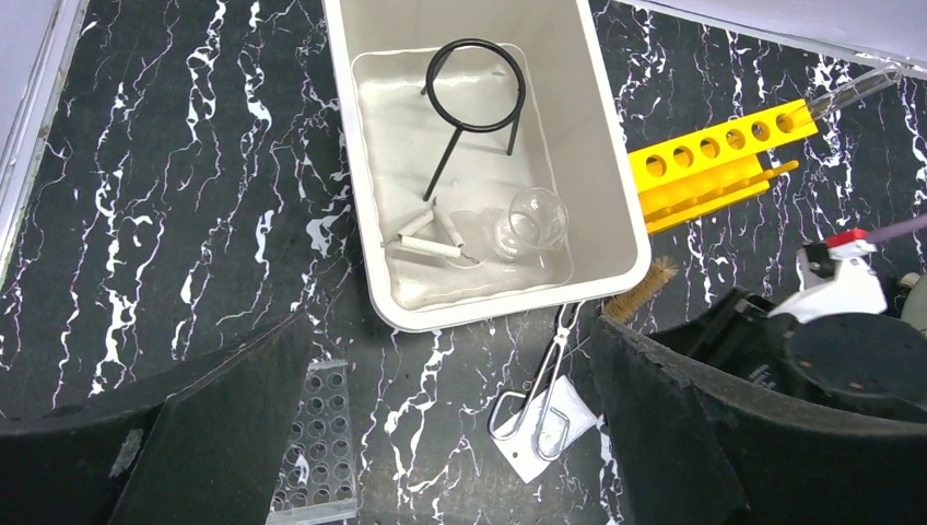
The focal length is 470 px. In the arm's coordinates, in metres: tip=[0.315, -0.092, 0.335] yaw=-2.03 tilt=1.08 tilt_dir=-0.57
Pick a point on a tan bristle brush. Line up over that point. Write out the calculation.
Tan bristle brush: at (661, 265)
Where the gripper would land: (388, 347)
Error right in the image ≈ 0.296 m
Error up in the image ≈ 0.091 m
Image right, in the arm's axes = (cos(yaw), sin(yaw)) = (cos(-2.03), sin(-2.03)) = (-0.443, -0.896)
Image up, in the arm's axes = (-sin(yaw), cos(yaw)) = (0.896, -0.443)
Move = error right · image right + error up · image up = 0.296 · (-0.443, -0.896) + 0.091 · (0.896, -0.443) = (-0.050, -0.306) m
Goal = tip + move = (0.315, -0.092) + (-0.050, -0.306) = (0.265, -0.398) m
Length of the move = √((-0.050)² + (-0.306)²) = 0.310 m
Lined up to begin with (within 0.02 m)? 0.310 ≥ 0.02, so no
